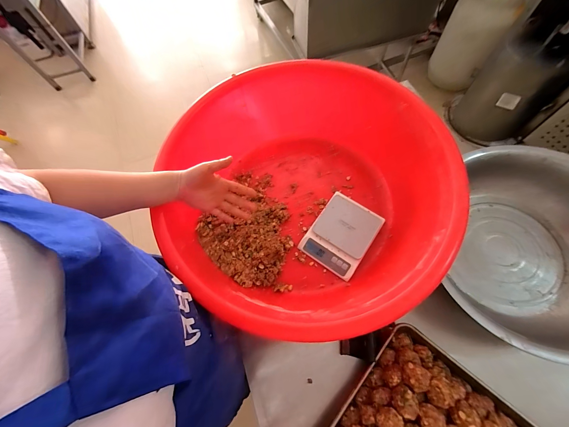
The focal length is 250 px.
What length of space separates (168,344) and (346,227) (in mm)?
483

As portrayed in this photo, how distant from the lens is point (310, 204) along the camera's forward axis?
686mm

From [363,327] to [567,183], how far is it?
63.5cm

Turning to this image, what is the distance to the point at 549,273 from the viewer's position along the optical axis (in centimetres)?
59.5

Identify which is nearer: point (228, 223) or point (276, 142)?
point (228, 223)

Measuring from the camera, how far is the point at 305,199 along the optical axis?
69.2 centimetres

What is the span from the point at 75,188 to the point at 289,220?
17.71 inches

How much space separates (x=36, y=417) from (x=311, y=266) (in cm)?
52.6

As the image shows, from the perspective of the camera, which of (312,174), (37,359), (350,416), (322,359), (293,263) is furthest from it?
(312,174)

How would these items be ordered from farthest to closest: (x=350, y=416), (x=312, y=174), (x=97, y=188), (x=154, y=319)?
(x=312, y=174)
(x=350, y=416)
(x=97, y=188)
(x=154, y=319)

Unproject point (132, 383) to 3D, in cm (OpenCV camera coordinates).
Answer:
(-11.4, 12.7, 18.5)

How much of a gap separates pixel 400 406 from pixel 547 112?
217.1 centimetres

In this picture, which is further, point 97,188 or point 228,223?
point 228,223

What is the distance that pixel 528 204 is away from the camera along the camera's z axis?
65.2 centimetres

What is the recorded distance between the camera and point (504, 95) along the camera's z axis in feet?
5.140

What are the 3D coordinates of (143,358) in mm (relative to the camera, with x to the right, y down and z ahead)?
(-115, 118, 202)

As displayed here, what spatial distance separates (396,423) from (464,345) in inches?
11.06

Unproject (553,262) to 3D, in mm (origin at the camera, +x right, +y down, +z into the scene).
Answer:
(661, 119, 606)

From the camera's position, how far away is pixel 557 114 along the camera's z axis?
4.604ft

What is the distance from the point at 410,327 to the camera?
1.761ft

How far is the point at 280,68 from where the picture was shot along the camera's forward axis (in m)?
0.622

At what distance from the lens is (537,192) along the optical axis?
0.629 m

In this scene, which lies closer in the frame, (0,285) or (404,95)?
(0,285)
